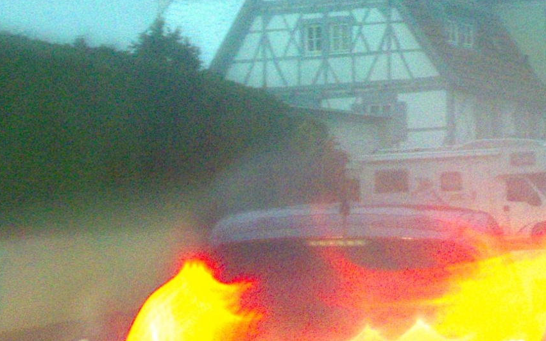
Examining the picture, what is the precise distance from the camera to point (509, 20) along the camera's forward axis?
70401 millimetres

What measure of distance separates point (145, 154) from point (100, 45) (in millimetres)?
2091

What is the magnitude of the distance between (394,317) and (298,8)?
58.6 meters

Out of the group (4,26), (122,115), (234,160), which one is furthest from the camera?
(234,160)

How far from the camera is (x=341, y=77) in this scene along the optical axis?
65.4 meters

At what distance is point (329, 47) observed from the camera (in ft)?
215

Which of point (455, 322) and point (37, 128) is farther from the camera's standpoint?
point (37, 128)

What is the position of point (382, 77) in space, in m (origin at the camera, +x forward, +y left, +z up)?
(64.72, -3.22, 2.72)

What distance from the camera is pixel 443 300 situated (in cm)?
772

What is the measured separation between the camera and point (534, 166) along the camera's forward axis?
186ft

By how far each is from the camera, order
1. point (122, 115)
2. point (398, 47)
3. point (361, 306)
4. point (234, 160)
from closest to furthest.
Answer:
1. point (361, 306)
2. point (122, 115)
3. point (234, 160)
4. point (398, 47)

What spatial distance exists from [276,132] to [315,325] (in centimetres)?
2452

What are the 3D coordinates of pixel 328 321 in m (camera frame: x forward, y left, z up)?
(7.78, -0.19, -0.53)

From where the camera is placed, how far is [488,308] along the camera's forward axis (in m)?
7.73

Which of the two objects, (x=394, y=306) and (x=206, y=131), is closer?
(x=394, y=306)

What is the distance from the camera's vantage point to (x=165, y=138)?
27.3 meters

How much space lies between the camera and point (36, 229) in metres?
24.1

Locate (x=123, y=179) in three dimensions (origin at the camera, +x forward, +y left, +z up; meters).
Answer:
(26.32, 1.78, -0.11)

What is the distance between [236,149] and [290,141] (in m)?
2.46

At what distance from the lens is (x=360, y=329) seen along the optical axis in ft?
25.5

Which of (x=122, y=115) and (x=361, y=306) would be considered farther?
(x=122, y=115)

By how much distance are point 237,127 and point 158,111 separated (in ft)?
13.0

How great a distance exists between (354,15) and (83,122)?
40952 millimetres
